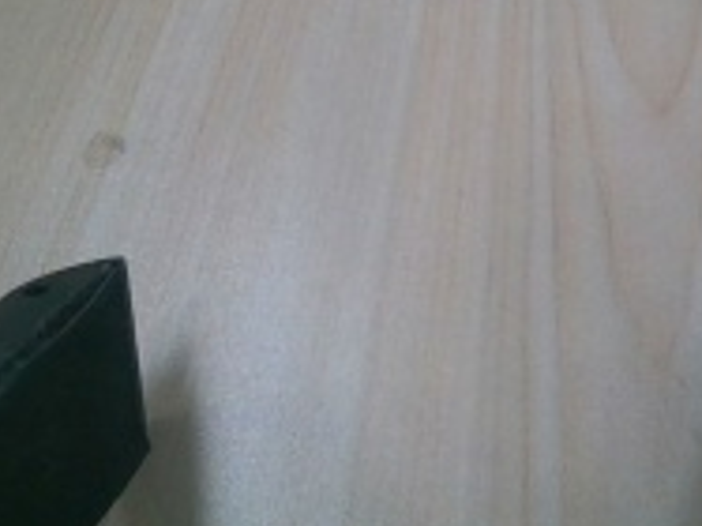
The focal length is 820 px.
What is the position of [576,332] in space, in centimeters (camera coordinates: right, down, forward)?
(3.0, 0.9, 10.5)

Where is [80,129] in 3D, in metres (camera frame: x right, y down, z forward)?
(-0.040, -0.020, 0.124)

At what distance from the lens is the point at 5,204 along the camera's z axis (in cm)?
11.9

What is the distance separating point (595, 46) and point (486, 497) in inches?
2.86

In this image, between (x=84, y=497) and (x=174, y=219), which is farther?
(x=174, y=219)

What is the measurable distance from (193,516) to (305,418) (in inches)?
0.68

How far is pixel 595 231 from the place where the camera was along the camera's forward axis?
4.40 inches

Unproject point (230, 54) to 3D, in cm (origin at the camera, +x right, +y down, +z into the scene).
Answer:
(-1.9, -3.3, 12.9)

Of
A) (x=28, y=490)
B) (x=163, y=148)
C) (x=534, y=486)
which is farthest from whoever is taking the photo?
(x=163, y=148)

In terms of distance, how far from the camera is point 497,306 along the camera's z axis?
107mm

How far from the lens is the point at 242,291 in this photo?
111mm

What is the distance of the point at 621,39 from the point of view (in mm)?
127

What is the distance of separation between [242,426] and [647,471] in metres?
0.050

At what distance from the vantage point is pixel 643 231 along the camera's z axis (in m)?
0.111

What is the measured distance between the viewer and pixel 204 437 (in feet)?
0.334

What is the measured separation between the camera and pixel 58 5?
136 millimetres

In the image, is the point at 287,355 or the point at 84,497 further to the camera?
the point at 287,355

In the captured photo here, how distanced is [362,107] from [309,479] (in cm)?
5.6

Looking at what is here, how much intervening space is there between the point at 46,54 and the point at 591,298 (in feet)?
0.301

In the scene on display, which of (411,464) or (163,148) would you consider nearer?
(411,464)

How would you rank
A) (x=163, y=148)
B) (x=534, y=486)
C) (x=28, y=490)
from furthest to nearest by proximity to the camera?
(x=163, y=148)
(x=534, y=486)
(x=28, y=490)

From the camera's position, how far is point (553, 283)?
0.356 ft

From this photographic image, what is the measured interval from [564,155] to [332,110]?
0.035m
